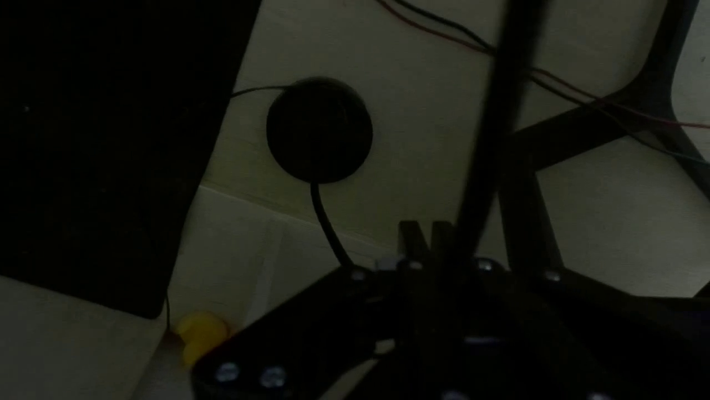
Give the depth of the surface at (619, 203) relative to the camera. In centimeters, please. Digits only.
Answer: 51.3
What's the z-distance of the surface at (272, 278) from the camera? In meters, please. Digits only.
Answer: 0.436
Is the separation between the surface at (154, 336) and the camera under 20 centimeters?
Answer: no
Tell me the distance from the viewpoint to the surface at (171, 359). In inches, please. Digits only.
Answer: 22.2
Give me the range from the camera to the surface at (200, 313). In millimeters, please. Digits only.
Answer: 584
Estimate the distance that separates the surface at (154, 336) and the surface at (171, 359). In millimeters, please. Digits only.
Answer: 41
